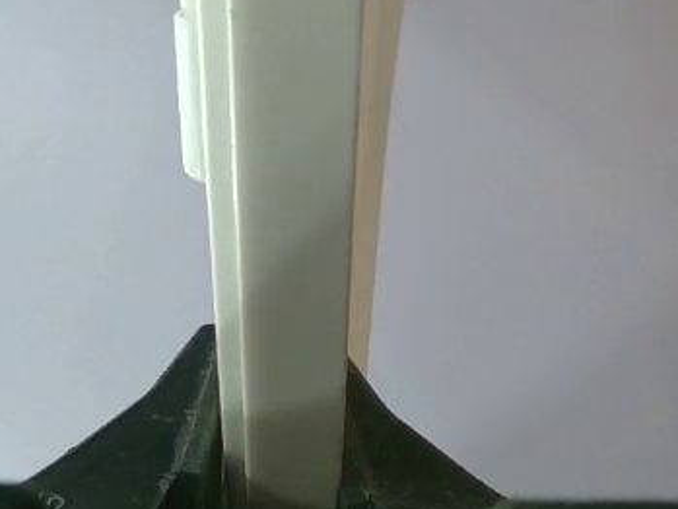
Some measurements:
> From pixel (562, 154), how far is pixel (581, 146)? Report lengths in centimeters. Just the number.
1.7
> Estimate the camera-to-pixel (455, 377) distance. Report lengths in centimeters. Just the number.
73.8
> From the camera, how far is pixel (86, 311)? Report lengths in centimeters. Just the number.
81.5
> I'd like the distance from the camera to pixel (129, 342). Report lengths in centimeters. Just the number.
80.5
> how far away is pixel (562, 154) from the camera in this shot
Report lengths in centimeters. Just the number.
73.9
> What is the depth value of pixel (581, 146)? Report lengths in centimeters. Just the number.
73.7
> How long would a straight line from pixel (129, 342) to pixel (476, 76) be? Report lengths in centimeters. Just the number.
41.0
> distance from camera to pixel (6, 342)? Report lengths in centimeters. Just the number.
82.8
